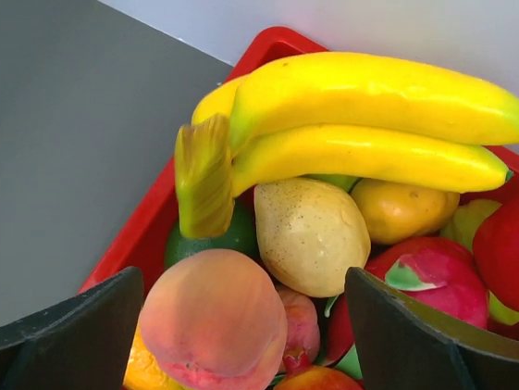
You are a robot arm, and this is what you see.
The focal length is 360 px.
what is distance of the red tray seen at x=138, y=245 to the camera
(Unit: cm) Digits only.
23.2
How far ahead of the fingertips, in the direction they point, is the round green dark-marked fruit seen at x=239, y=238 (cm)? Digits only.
6.9
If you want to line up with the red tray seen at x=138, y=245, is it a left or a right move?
left
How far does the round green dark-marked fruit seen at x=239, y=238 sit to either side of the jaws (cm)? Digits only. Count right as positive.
-0.5
